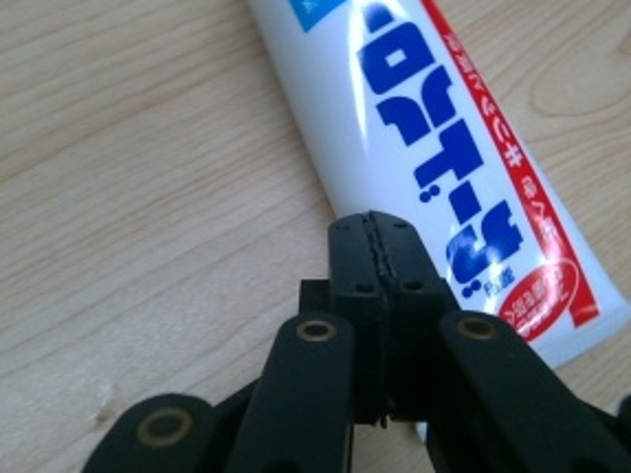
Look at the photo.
So how far away from us is pixel [273, 300] in this picture? No need to be exact.
about 12 cm
how far is pixel [374, 337] from pixel [128, 254] in real life
No need to be exact.
about 7 cm
How far is pixel [280, 381] from me, looking through this camera? No need to be exact.
about 6 cm
Pixel [372, 122] to pixel [621, 27], how far? No need to be exact.
about 11 cm
